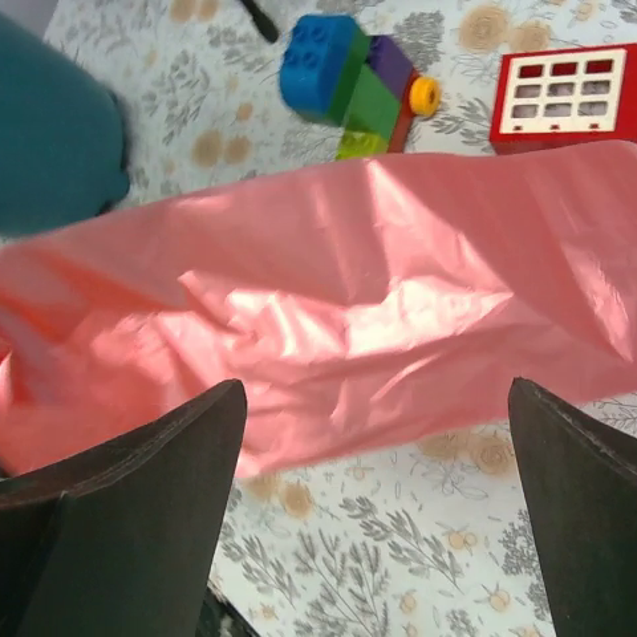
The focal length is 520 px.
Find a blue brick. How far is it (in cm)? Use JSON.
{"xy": [317, 52], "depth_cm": 31.7}
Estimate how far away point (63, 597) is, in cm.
6.7
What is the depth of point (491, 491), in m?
0.365
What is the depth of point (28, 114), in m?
0.466
